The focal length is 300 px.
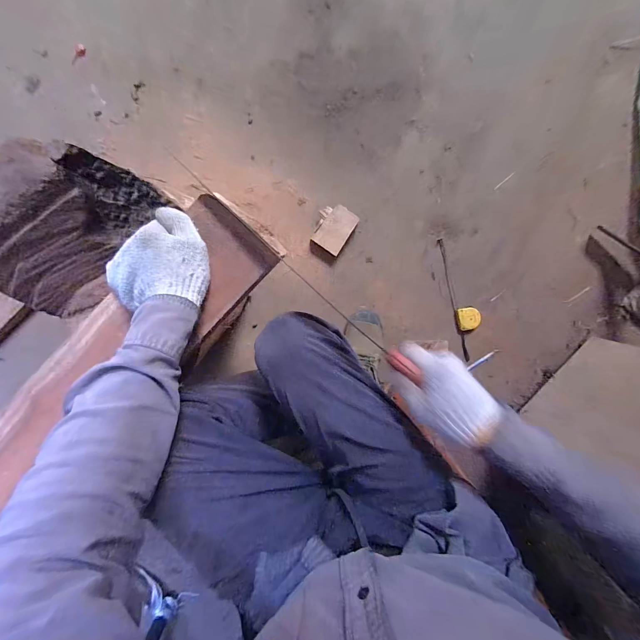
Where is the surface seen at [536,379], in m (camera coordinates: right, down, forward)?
(0.607, 0.166, 0.841)

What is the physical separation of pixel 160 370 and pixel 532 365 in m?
0.94

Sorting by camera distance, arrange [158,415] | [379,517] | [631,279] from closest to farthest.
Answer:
[158,415] < [379,517] < [631,279]

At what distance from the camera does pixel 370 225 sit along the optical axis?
0.79 metres

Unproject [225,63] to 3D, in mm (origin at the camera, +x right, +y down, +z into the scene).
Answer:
(-230, -624, 730)

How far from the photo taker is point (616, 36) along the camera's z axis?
2.468 feet

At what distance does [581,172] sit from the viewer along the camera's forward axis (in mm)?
815

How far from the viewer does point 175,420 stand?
0.30 metres

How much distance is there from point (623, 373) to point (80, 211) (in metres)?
1.10

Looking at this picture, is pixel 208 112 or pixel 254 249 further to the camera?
pixel 208 112

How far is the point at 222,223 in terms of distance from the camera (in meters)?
0.38

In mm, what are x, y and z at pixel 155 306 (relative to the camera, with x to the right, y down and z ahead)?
(-173, -14, 315)

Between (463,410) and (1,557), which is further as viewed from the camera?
(463,410)

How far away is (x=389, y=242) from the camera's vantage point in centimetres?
79.2

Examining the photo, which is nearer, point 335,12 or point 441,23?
point 335,12

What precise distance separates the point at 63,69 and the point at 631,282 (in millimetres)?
1500

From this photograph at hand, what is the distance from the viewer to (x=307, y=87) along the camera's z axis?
0.74 m

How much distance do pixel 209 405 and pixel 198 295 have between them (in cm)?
14.1

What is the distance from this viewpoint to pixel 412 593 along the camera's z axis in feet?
0.95

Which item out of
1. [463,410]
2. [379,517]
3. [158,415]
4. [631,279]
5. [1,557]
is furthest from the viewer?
[631,279]

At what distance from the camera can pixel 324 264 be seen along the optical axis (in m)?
0.80

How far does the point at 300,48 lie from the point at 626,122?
2.706ft

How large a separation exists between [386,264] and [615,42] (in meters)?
0.79
